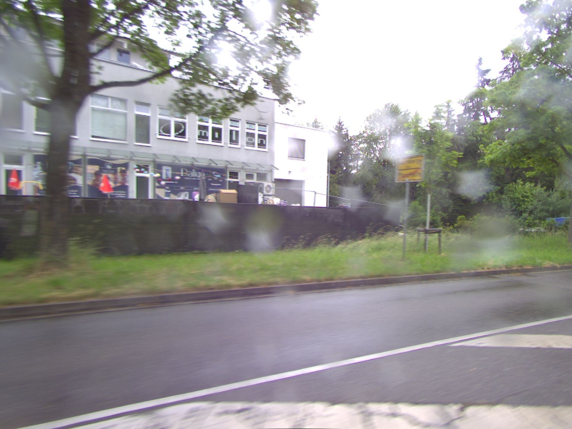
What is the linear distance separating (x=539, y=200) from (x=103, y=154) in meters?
52.6

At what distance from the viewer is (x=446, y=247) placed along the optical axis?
43.4 feet

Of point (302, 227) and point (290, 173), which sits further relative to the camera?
point (290, 173)

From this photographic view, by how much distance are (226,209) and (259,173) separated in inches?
536

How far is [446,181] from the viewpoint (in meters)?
54.7

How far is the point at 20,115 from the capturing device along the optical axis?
18.9m

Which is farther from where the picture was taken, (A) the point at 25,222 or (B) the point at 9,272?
(A) the point at 25,222

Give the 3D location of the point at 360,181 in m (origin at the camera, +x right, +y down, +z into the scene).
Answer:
(13.64, -5.80, 63.26)

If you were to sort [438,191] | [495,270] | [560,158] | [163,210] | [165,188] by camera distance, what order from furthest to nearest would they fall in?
1. [438,191]
2. [165,188]
3. [560,158]
4. [163,210]
5. [495,270]

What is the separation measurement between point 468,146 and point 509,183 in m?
8.63

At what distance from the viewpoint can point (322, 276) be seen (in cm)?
765

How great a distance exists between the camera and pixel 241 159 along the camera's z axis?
2579 centimetres

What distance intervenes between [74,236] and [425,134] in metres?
10.4

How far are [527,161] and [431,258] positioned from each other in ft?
47.3

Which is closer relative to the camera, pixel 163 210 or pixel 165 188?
pixel 163 210

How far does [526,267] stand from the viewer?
34.1 feet

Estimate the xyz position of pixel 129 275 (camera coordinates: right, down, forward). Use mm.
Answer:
(-2827, 1067, 6502)

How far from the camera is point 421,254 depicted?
10.1 meters

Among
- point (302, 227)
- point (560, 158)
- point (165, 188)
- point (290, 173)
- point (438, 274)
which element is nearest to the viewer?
point (438, 274)

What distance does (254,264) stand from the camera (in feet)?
26.8

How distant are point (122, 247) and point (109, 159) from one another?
442 inches

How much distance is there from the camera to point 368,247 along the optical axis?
11.1 metres

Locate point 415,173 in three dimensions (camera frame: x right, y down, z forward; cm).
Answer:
(351, -107, 936)
